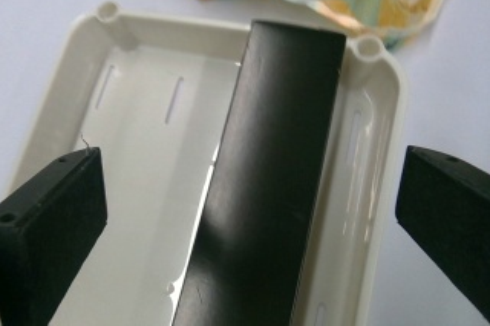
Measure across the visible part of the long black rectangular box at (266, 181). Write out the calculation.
True size: about 4.6 cm
Endpoints: (214, 170), (316, 192)
Apparent size = sqrt((316 - 214)^2 + (192 - 170)^2) = 104 px
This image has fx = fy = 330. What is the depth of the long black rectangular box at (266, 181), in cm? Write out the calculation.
Distance from the camera = focal length * true size / apparent size = 330 * 4.6 / 104 = 14.6 cm
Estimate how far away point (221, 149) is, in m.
0.15
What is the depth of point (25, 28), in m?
0.27
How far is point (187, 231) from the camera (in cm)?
20.8
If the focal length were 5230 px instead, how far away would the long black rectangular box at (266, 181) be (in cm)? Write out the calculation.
Distance from the camera = focal length * true size / apparent size = 5230 * 4.6 / 104 = 231.3 cm
